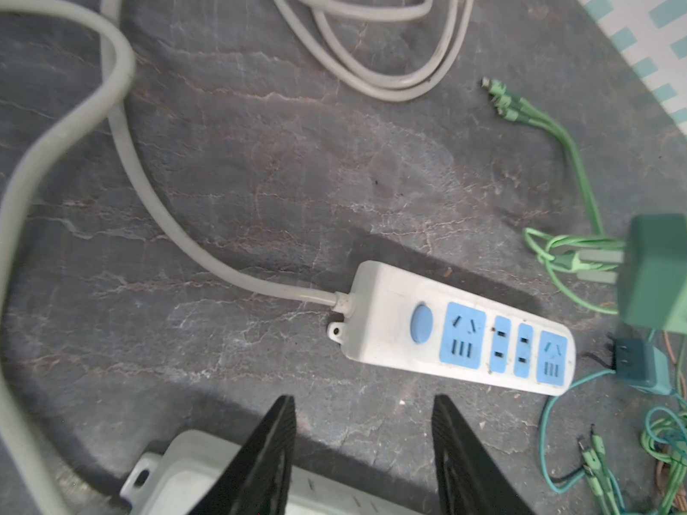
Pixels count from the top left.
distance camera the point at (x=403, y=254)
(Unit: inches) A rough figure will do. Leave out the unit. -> 8
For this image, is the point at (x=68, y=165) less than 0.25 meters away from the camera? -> Yes
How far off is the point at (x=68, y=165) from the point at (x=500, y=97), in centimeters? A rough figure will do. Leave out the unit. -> 29
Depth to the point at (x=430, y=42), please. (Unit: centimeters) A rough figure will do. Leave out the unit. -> 21
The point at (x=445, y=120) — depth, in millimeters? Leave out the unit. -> 216
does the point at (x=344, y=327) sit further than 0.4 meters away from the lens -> No
